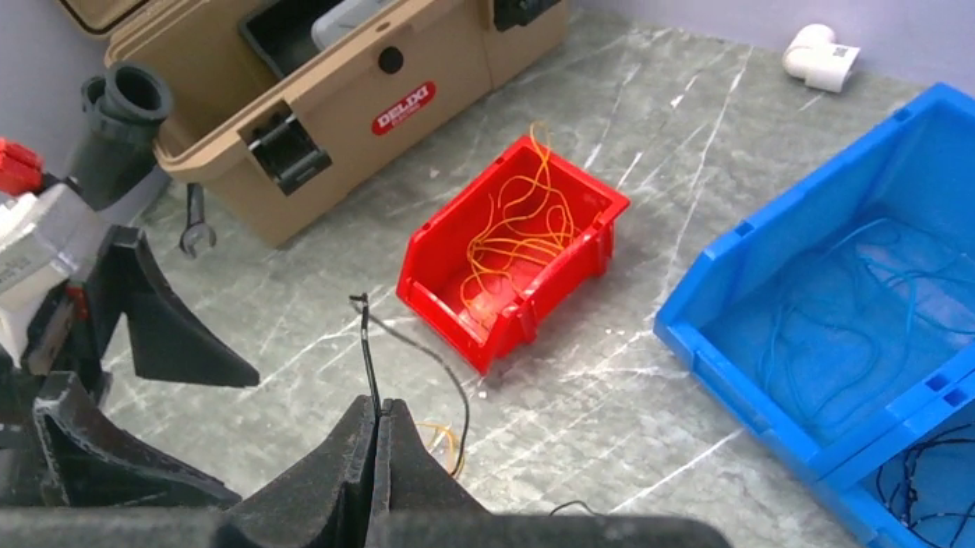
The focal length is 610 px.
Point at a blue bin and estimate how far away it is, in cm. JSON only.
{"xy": [820, 317], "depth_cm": 47.5}
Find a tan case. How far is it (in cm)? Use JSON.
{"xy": [328, 103], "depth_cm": 54.9}
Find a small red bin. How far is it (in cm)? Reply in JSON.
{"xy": [554, 278], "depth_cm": 48.4}
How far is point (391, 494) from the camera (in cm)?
8.4
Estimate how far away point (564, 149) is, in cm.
61.8
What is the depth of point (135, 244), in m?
0.326
